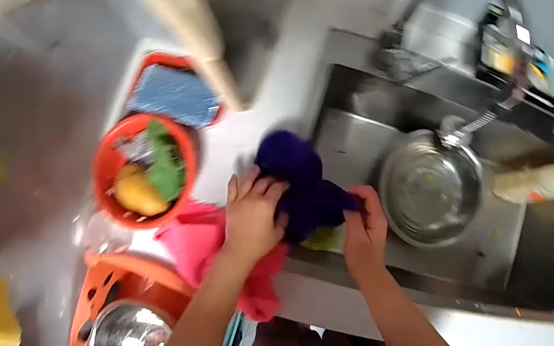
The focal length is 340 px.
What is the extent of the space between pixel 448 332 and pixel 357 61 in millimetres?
536

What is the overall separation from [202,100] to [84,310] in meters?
0.48

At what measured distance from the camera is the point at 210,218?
1.731 feet

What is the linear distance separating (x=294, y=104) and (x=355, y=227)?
0.941 ft

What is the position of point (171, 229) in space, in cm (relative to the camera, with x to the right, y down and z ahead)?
(-17.3, 9.3, 52.9)

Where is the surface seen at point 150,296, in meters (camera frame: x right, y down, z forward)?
(-0.278, 0.273, 0.669)

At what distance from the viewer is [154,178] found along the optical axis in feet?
1.69

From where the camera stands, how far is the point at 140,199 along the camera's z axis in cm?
50.9

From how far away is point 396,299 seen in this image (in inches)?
14.40

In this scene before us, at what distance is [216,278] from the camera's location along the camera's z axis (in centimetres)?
39.1

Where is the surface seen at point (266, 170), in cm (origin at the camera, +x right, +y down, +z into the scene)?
(-1.6, -0.4, 52.3)

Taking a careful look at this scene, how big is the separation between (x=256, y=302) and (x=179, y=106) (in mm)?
337

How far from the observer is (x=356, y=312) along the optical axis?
54.6cm

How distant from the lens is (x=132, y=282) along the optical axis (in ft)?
2.20

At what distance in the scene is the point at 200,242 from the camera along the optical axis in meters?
0.52

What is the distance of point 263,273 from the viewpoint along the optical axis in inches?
20.38
